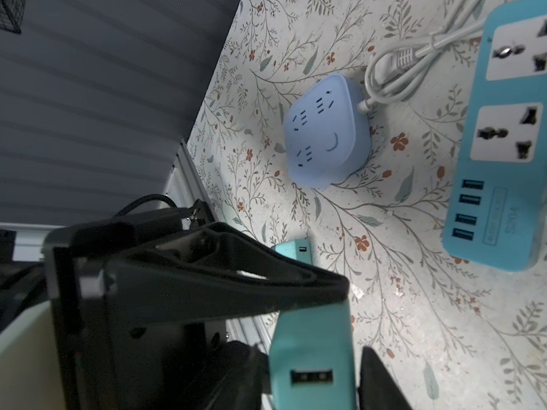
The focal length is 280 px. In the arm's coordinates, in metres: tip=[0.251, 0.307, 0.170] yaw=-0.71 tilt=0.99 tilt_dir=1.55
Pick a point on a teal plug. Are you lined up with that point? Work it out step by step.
Teal plug: pixel (315, 391)
Spot straight below the gripper: (458, 312)
Offset right in the image ≈ 0.010 m, after correcting for the viewing angle (in raw pixels, the point is left of the landing spot)
Offset up in the image ≈ -0.004 m
Image right, in the arm's axes = (cos(yaw), sin(yaw)) = (cos(-0.71), sin(-0.71)) = (0.758, -0.652)
Image up, in the arm's axes = (-sin(yaw), cos(yaw)) = (0.652, 0.758)
Move = offset right * image right + offset up * image up = 0.010 * (0.758, -0.652) + (-0.004) * (0.652, 0.758) = (0.005, -0.010) m
Target = tip + move = (0.251, 0.307) + (0.005, -0.010) = (0.256, 0.297) m
Distance to move = sqrt(0.005^2 + (-0.010)^2) = 0.011 m
Lined up (within 0.02 m)? 0.011 < 0.02, so yes
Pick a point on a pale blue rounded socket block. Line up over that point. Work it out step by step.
Pale blue rounded socket block: pixel (327, 133)
Spot straight below the gripper: (458, 312)
Offset right in the image ≈ -0.095 m
Offset up in the image ≈ 0.157 m
Image right, in the arm's axes = (cos(yaw), sin(yaw)) = (cos(-0.71), sin(-0.71)) = (0.758, -0.652)
Image up, in the arm's axes = (-sin(yaw), cos(yaw)) = (0.652, 0.758)
Move = offset right * image right + offset up * image up = -0.095 * (0.758, -0.652) + 0.157 * (0.652, 0.758) = (0.030, 0.181) m
Target = tip + move = (0.251, 0.307) + (0.030, 0.181) = (0.281, 0.488) m
Distance to move = sqrt(0.030^2 + 0.181^2) = 0.183 m
Lined up to begin with (within 0.02 m)? 0.183 >= 0.02, so no
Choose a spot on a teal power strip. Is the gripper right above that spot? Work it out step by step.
Teal power strip: pixel (517, 124)
Spot straight below the gripper: (458, 312)
Offset right in the image ≈ 0.056 m
Offset up in the image ≈ 0.109 m
Image right, in the arm's axes = (cos(yaw), sin(yaw)) = (cos(-0.71), sin(-0.71)) = (0.758, -0.652)
Image up, in the arm's axes = (-sin(yaw), cos(yaw)) = (0.652, 0.758)
Move = offset right * image right + offset up * image up = 0.056 * (0.758, -0.652) + 0.109 * (0.652, 0.758) = (0.114, 0.046) m
Target = tip + move = (0.251, 0.307) + (0.114, 0.046) = (0.365, 0.353) m
Distance to move = sqrt(0.114^2 + 0.046^2) = 0.123 m
Lined up (within 0.02 m)? 0.123 >= 0.02, so no
